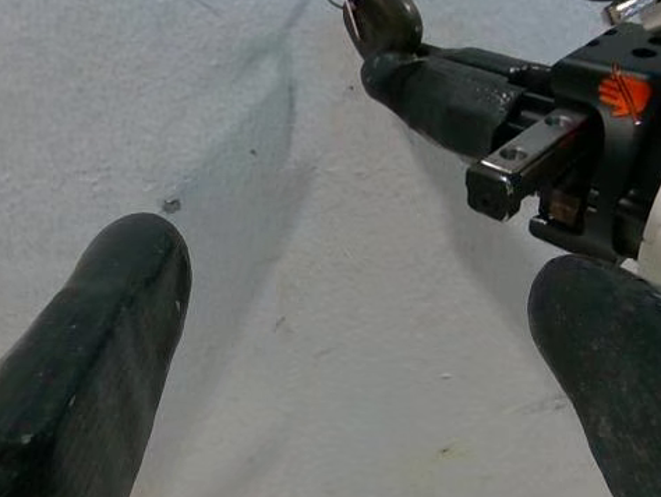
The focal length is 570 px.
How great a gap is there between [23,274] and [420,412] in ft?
0.745

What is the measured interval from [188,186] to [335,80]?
0.080m

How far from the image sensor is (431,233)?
0.290 m

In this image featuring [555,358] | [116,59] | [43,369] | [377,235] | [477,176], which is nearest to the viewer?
[43,369]

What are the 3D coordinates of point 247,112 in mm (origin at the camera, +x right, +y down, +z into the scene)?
(-36, -59, 242)

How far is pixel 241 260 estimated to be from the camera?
0.272m

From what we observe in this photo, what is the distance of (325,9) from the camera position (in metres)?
0.231

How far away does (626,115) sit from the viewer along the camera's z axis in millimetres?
143

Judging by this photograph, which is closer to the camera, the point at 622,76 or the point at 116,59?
the point at 622,76

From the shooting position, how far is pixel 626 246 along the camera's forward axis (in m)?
0.157

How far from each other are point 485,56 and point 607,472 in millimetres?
150

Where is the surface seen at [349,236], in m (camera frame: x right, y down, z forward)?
(0.009, -0.006, 0.279)

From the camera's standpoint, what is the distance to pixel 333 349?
30.6 cm

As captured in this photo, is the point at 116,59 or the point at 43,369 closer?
the point at 43,369

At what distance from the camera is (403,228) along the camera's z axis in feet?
0.933

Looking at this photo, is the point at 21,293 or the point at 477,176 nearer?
the point at 477,176

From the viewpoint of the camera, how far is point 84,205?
24.2 cm

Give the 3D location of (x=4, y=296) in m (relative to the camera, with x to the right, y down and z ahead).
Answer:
(-0.146, 0.022, 0.251)

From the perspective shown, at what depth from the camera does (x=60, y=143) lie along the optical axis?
229 mm

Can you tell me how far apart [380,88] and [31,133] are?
0.141 m

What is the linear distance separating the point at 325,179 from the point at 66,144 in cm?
11.2

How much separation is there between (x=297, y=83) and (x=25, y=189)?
0.123 m

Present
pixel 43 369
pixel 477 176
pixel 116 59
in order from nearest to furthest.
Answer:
pixel 43 369 < pixel 477 176 < pixel 116 59
